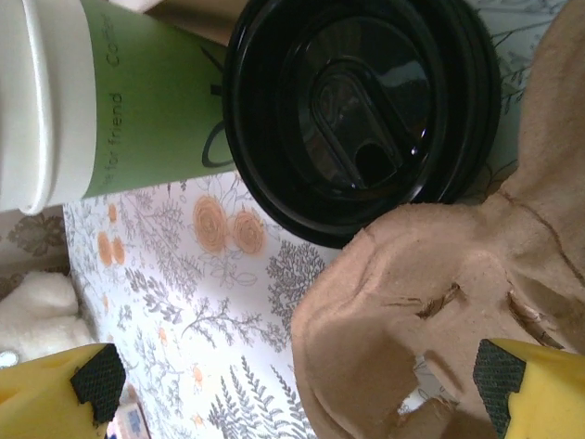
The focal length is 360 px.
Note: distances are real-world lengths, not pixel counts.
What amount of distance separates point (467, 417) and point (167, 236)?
23.9 centimetres

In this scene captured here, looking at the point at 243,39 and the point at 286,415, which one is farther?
the point at 286,415

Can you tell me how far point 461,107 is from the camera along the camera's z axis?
0.092m

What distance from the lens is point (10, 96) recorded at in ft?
0.327

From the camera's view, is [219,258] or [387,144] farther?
[219,258]

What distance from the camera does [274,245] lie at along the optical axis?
0.681 ft

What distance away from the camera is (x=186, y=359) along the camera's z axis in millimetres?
302

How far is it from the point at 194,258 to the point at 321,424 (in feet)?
0.552

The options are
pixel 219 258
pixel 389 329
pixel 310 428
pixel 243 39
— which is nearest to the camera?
pixel 243 39

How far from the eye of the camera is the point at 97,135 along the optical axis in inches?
4.77

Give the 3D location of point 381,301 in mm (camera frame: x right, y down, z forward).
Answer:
(30, 28, 123)

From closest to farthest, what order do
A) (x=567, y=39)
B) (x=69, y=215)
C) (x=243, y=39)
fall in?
1. (x=567, y=39)
2. (x=243, y=39)
3. (x=69, y=215)

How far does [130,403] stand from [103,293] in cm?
12.7

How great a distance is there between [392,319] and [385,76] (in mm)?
91

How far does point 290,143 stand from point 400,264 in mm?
69

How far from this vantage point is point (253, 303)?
0.228 m

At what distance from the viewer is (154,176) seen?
15.5 centimetres

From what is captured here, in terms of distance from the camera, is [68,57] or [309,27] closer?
[68,57]

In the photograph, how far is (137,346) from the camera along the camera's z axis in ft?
1.230

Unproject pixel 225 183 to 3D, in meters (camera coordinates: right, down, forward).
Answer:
(-0.042, -0.023, 0.231)

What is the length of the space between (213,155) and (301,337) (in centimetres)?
9.0

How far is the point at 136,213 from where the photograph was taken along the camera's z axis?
0.330 m

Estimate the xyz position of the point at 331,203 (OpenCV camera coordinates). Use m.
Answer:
(0.014, -0.006, 0.134)
